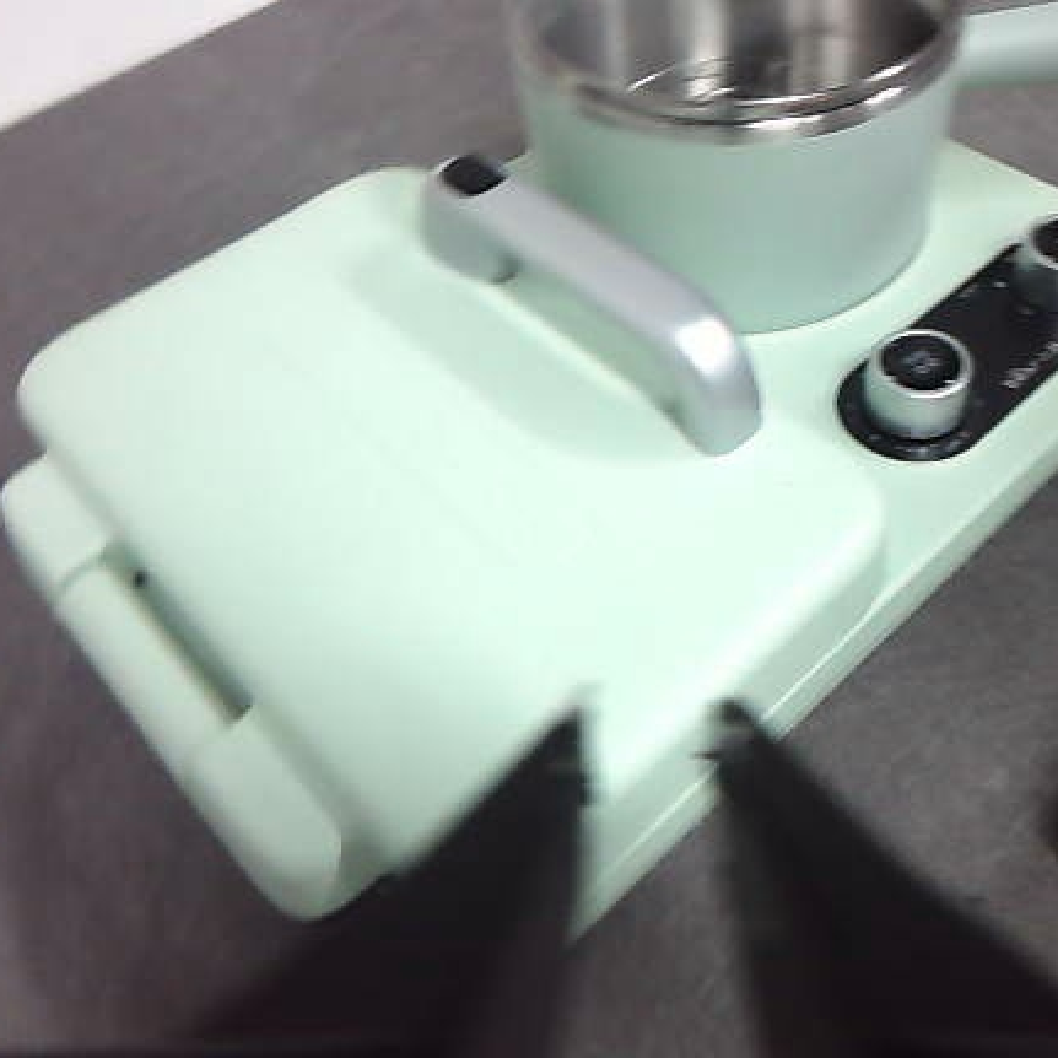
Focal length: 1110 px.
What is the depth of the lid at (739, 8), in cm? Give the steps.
Real size ≈ 15.2 cm
Edge pixels: (511, 8), (961, 8)
Size in pixels = 961 - 511 = 450 px
Depth = focal length · real size / size in pixels = 1110 · 15.2 / 450 = 37.5 cm
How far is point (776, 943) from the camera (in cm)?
8.6
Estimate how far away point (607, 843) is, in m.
0.282
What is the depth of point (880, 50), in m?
0.384
